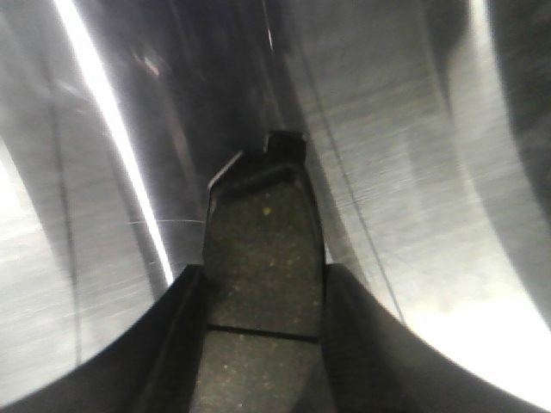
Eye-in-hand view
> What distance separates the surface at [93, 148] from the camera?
175 mm
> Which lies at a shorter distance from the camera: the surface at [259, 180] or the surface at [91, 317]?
the surface at [259, 180]
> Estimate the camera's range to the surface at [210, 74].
174 mm
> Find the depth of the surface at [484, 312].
198 mm
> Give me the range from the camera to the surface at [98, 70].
171 mm
